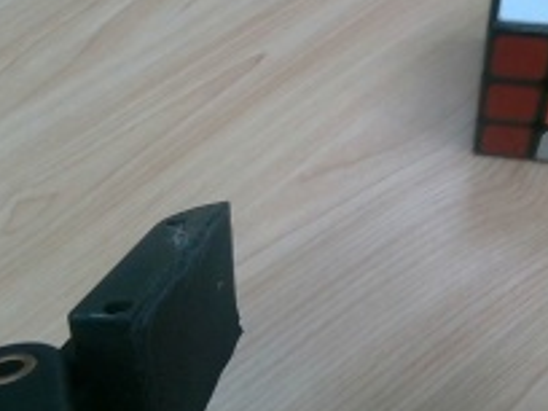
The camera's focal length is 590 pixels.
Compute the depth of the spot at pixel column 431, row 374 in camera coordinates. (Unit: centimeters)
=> Maybe 15.7 centimeters.
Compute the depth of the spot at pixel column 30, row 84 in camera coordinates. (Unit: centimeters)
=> Maybe 25.3 centimeters.
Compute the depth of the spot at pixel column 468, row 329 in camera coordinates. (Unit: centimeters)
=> Maybe 16.1 centimeters.
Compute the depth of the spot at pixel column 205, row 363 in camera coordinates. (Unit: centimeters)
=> Maybe 8.8 centimeters.
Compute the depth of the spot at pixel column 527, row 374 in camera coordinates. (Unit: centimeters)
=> Maybe 15.1 centimeters.
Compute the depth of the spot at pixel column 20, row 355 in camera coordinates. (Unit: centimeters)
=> Maybe 7.3 centimeters.
